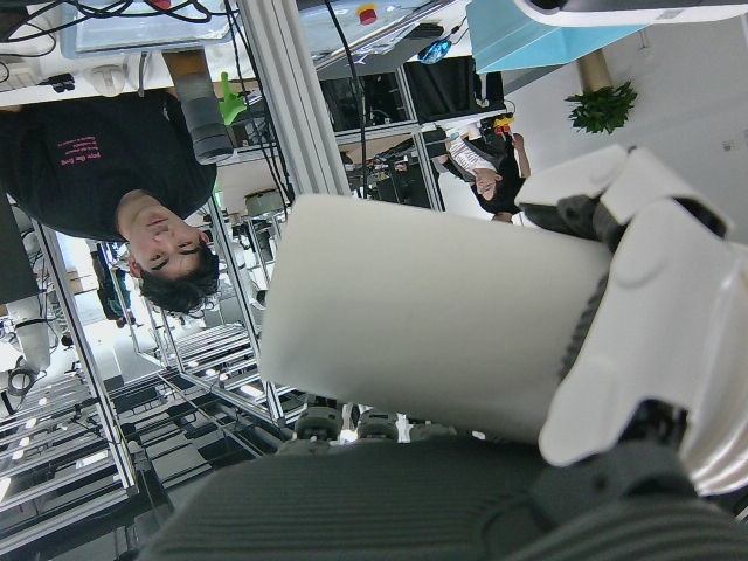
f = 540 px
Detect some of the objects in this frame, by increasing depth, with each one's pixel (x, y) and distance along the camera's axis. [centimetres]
1. light blue box: [145, 29]; 87.6 cm
2. light blue box: [503, 37]; 102.4 cm

